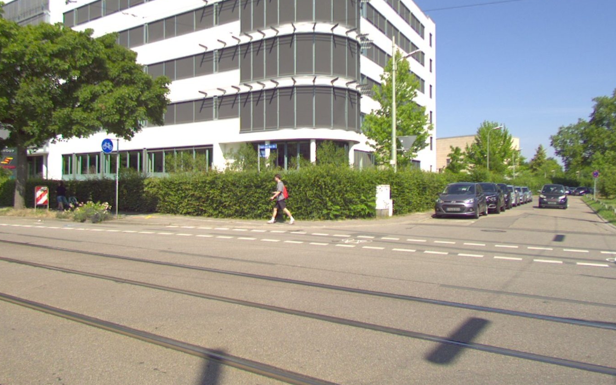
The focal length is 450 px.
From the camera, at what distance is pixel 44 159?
39.5 meters

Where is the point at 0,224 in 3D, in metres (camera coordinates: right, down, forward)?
(-12.50, 1.28, 17.24)

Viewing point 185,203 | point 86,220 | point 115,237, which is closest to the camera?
point 115,237

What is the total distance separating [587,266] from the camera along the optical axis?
9.03 metres

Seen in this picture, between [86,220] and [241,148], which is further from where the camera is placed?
[241,148]

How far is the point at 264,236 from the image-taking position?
1289 centimetres

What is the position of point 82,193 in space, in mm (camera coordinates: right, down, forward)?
(-12242, 65, 23454)

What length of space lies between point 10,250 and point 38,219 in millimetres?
10090

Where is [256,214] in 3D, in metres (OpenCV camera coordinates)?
(-2.10, 0.85, 18.05)

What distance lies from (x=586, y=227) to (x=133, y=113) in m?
17.1

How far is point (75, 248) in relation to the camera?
10191 millimetres

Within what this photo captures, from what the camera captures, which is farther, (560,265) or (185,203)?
(185,203)

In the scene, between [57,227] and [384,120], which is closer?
[57,227]

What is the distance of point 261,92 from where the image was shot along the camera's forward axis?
2746 cm

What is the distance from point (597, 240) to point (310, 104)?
55.1 feet

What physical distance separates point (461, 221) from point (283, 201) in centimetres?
718

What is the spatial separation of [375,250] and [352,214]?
25.0 feet

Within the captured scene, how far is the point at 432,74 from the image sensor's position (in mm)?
57797

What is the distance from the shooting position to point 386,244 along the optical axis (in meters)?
11.7

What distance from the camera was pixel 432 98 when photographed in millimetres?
57818

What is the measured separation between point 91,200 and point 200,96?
10.4 metres

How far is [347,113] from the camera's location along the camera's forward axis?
2777cm

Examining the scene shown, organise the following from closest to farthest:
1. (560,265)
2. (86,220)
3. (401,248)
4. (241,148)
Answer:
1. (560,265)
2. (401,248)
3. (86,220)
4. (241,148)
